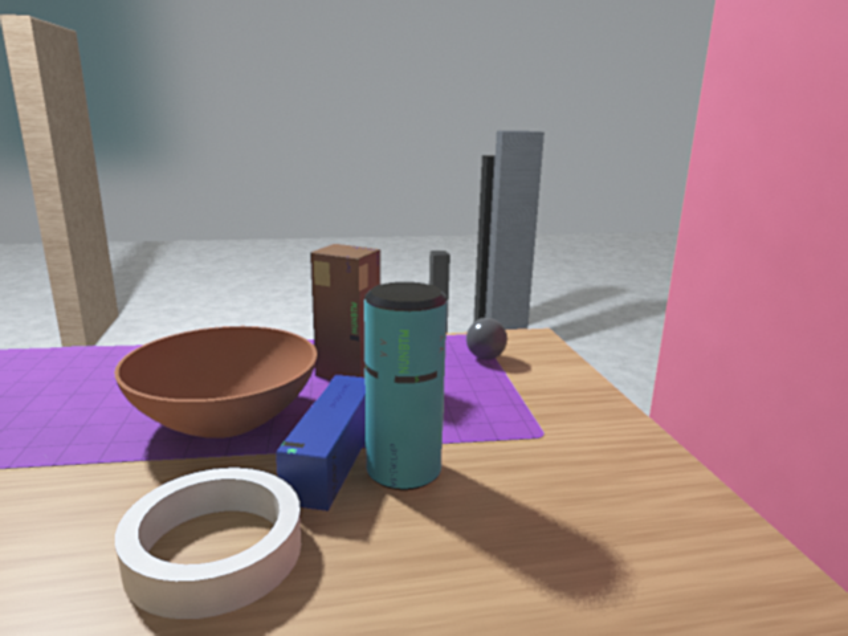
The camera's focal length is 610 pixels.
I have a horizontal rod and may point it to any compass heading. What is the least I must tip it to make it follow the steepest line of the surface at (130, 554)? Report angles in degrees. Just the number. 1
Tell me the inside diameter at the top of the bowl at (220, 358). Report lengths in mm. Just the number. 145
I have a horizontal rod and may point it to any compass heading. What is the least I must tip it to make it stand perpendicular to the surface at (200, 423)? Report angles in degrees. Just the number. 36
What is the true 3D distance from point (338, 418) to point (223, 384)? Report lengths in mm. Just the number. 162
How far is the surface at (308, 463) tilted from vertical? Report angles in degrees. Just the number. 1
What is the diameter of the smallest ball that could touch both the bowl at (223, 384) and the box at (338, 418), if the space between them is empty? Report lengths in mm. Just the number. 16
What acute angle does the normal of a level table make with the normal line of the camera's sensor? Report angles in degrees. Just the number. 71
